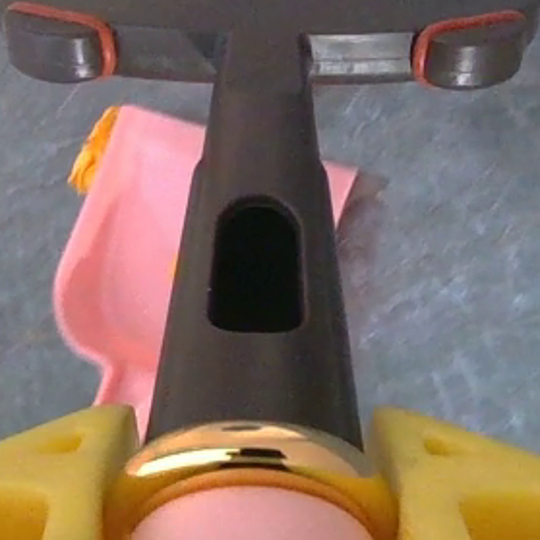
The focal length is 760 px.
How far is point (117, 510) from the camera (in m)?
0.07
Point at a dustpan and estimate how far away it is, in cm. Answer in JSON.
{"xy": [119, 264], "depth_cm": 42.1}
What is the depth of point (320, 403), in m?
0.08
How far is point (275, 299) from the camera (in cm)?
10.2
